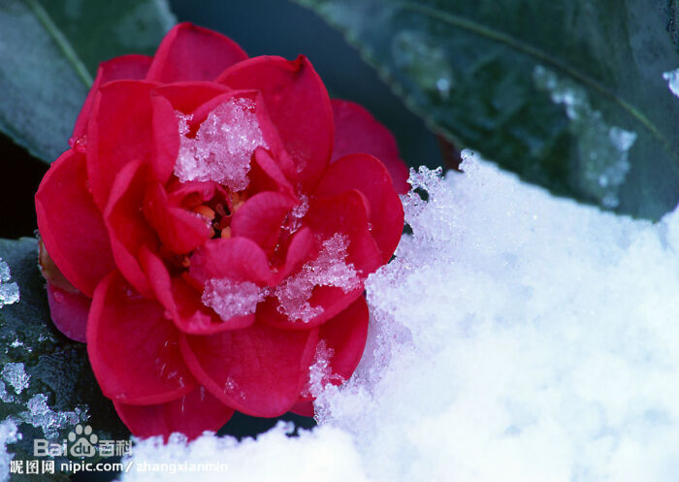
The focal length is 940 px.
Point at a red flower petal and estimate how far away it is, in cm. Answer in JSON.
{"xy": [74, 224], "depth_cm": 16.5}
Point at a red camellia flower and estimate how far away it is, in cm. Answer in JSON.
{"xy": [216, 233], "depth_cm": 17.2}
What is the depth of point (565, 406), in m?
0.17
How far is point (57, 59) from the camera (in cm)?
22.4
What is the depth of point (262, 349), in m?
0.17
